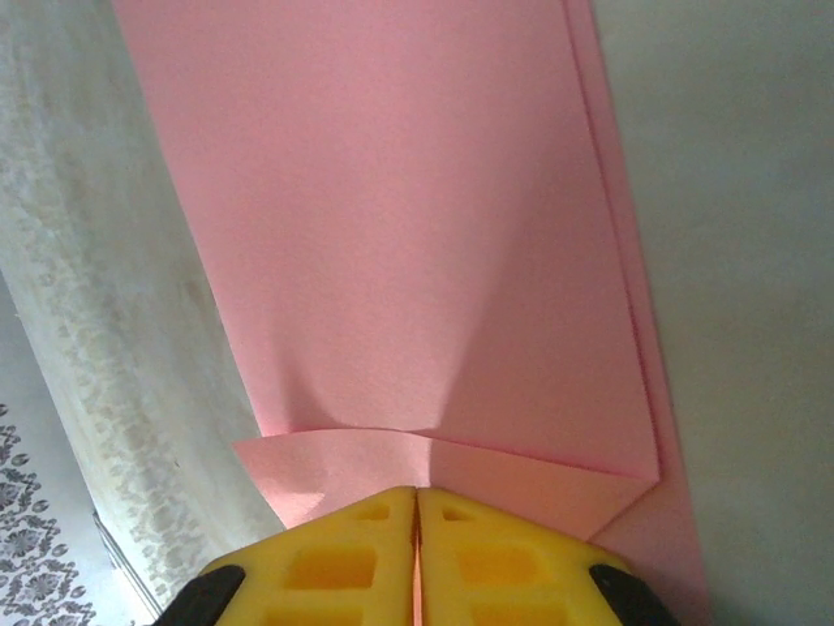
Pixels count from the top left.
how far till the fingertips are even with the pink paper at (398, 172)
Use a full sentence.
The approach depth from the fingertips to the pink paper at (398, 172) is about 0.5 centimeters.

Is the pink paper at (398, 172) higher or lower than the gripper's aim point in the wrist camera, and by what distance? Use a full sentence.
To bring the jaws onto the pink paper at (398, 172) vertically in the wrist view, the gripper should travel 5.9 centimeters up.

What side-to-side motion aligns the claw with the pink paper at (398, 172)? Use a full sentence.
Laterally, the pink paper at (398, 172) lies away from the gripper tips by 0.3 centimeters left.

